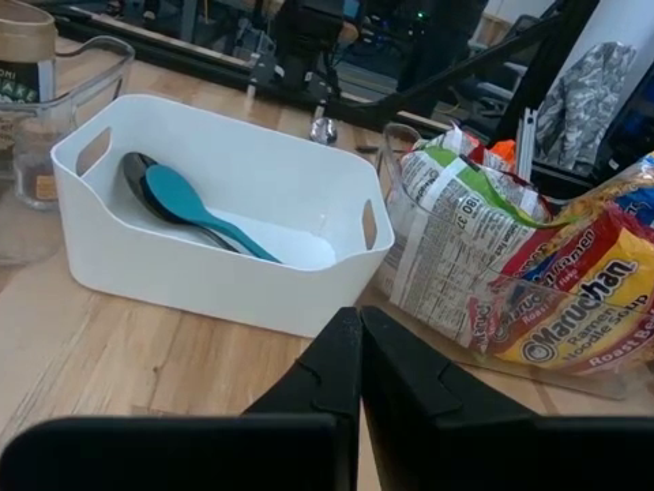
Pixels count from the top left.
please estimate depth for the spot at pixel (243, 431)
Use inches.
1.4 inches

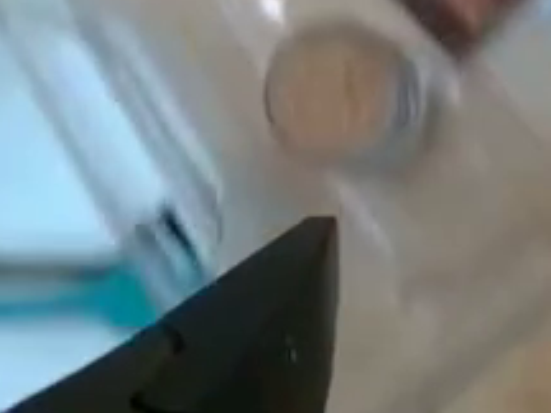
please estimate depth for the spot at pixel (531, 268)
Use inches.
9.9 inches

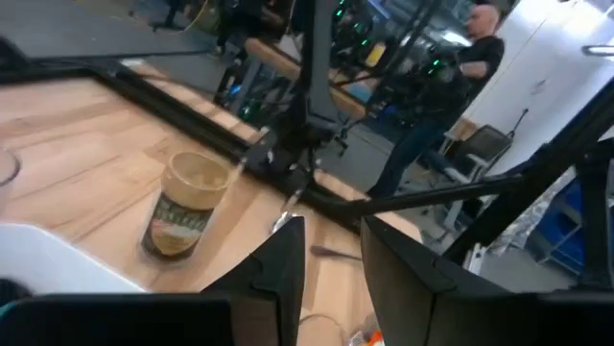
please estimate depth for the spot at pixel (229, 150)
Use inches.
22.7 inches

